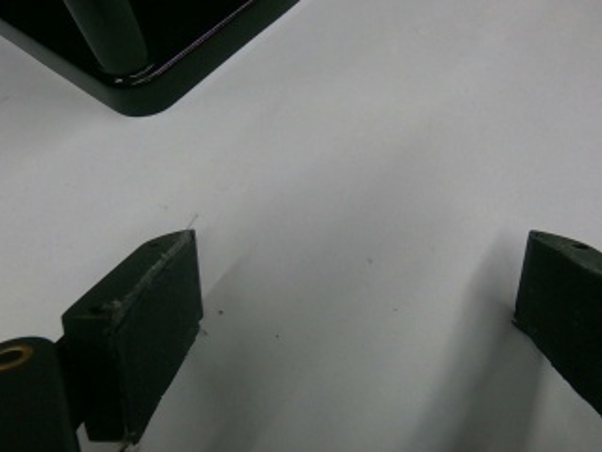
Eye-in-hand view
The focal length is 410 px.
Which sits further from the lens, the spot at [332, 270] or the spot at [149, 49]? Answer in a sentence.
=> When the spot at [149, 49] and the spot at [332, 270] are compared by camera distance, the farther is the spot at [149, 49].
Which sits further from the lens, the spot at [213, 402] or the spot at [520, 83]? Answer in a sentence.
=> When the spot at [520, 83] and the spot at [213, 402] are compared by camera distance, the farther is the spot at [520, 83].
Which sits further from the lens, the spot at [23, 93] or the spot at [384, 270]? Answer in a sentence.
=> When the spot at [384, 270] and the spot at [23, 93] are compared by camera distance, the farther is the spot at [23, 93].
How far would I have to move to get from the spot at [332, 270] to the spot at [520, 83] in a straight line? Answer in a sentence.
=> The spot at [332, 270] and the spot at [520, 83] sit about 97 millimeters from each other.
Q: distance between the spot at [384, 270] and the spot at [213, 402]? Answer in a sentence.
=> The actual distance between the spot at [384, 270] and the spot at [213, 402] is close to 54 millimeters.
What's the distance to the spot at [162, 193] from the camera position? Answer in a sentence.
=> The z-distance from the camera to the spot at [162, 193] is 124 millimeters.
